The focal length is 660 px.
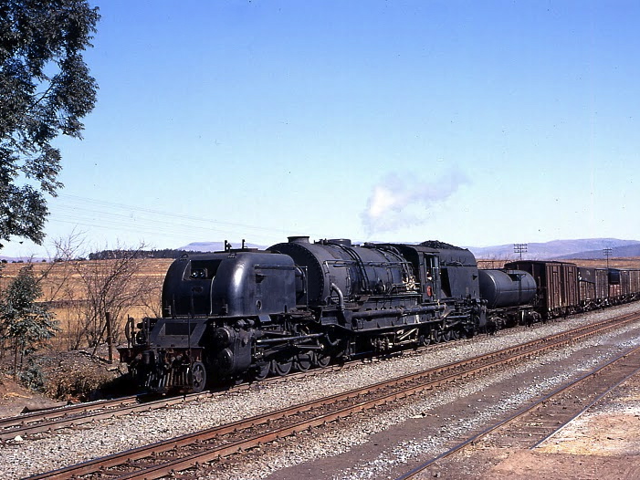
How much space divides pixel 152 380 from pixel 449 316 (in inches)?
549

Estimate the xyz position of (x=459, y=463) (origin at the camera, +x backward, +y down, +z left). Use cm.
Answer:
(-914, 310, -194)

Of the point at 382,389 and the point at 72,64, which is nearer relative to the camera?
the point at 382,389

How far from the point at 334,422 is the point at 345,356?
7.70m

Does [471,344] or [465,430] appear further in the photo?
[471,344]

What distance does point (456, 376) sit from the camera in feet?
54.1

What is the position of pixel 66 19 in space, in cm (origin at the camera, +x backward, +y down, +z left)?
(-1829, -605, 696)

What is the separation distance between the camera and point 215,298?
49.3 ft

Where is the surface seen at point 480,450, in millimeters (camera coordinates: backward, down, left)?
(-9794, 3135, -2394)

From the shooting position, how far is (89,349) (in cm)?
2110

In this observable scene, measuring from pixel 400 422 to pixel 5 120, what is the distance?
1259 cm

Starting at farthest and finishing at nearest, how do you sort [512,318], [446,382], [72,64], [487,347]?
[512,318] > [487,347] > [72,64] > [446,382]

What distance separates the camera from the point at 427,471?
8.78 m

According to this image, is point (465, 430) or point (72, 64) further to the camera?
point (72, 64)

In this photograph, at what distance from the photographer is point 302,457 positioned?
957cm

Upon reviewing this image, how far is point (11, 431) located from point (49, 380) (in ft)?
23.3

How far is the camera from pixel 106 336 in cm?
2447

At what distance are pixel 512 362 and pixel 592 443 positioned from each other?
9.42 m

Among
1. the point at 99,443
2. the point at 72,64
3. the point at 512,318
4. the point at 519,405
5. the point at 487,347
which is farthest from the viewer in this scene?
the point at 512,318

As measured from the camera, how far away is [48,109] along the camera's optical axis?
18494mm

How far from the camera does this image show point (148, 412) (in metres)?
12.6

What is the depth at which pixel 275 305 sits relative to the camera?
16403mm

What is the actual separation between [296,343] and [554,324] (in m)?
22.4
